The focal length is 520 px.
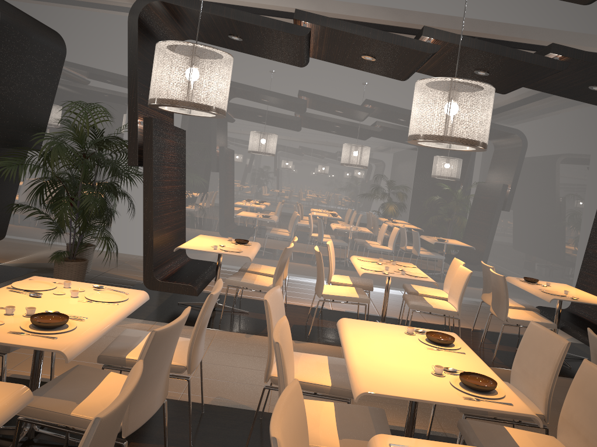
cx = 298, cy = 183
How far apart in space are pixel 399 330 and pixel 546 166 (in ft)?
19.3

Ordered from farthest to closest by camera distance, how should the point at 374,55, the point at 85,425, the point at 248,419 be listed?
the point at 374,55 > the point at 248,419 > the point at 85,425

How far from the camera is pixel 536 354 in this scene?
3091 millimetres

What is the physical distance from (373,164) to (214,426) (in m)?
5.41

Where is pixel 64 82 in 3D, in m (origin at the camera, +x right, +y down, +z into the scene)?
(-3.63, -1.56, 8.00)

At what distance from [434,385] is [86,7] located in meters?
7.77

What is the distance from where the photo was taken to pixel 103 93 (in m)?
8.00

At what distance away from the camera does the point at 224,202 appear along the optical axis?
26.2 feet

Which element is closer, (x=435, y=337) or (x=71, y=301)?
(x=71, y=301)

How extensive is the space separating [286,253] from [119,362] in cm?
252

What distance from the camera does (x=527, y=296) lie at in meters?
7.97

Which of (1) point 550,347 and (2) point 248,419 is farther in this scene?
(2) point 248,419

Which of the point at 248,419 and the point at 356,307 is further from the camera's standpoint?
the point at 356,307

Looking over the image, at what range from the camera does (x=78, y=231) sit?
5.48 m

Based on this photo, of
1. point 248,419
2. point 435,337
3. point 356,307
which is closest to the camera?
point 435,337

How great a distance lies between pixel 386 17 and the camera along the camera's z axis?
23.6ft

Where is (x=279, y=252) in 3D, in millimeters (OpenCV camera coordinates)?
(-294, 1086, 7999)

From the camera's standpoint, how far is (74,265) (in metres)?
5.58

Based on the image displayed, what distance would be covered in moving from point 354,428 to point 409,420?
0.49m

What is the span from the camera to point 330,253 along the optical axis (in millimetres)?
5883

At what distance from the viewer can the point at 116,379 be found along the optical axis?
2.54 m

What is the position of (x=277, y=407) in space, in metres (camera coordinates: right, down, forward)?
(-0.06, 0.69, 1.58)

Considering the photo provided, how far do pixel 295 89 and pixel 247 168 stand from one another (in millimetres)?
1437
